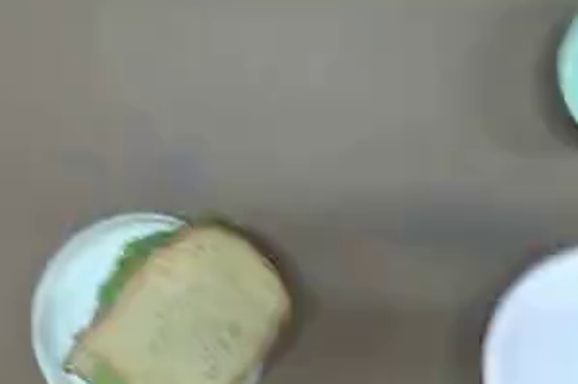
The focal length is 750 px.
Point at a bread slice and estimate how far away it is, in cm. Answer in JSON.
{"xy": [198, 317], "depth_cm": 53.6}
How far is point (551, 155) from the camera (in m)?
0.560
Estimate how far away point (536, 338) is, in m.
0.567
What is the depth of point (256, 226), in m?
0.591
